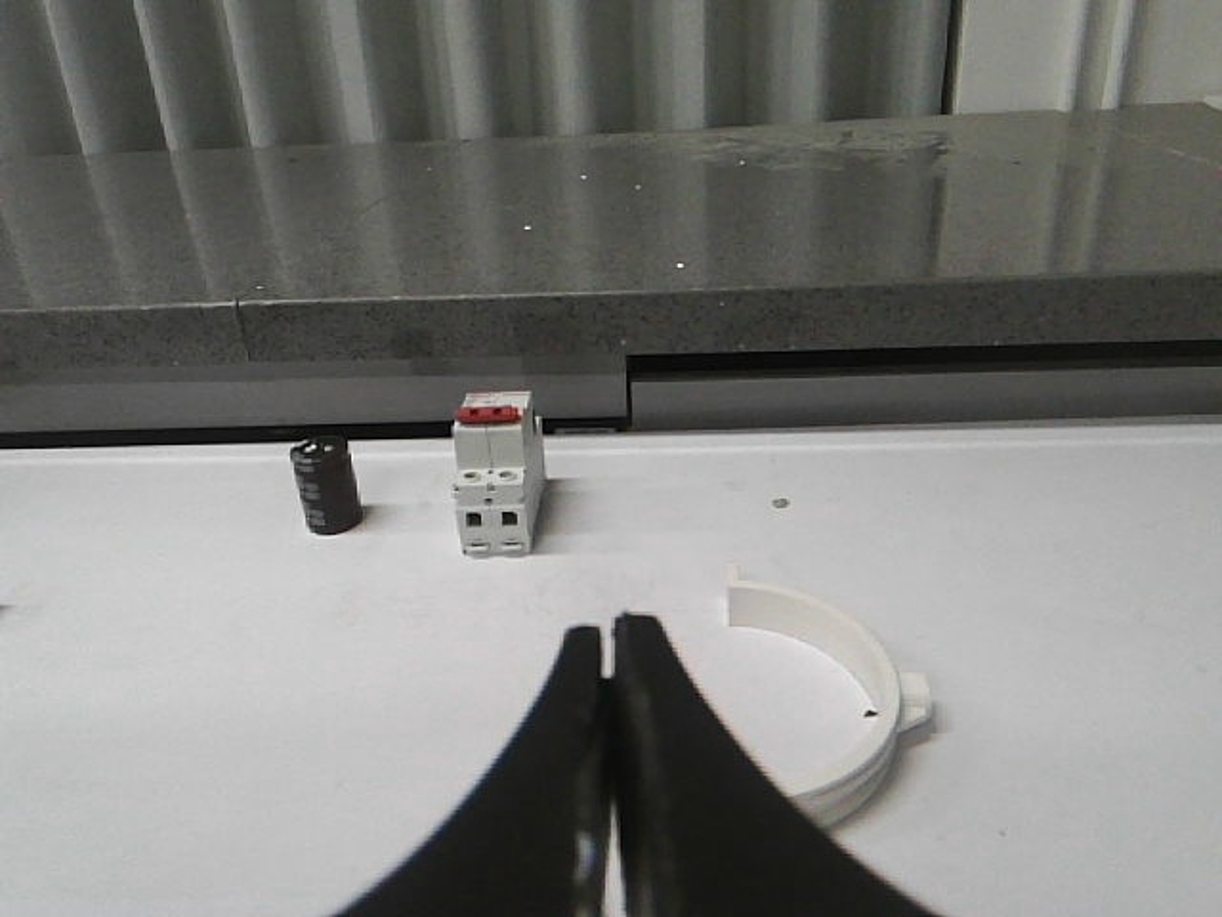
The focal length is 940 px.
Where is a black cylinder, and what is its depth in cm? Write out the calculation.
Location: (319, 459)
Edge pixels: (316, 439), (337, 532)
Size in pixels = sqrt((337 - 316)**2 + (532 - 439)**2) = 95 px
Actual size ~ 5.1 cm
Depth = focal length * actual size / size in pixels = 940 * 5.1 / 95 = 50.5 cm
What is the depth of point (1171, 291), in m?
0.520
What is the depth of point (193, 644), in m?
0.427
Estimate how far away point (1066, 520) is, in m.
0.480
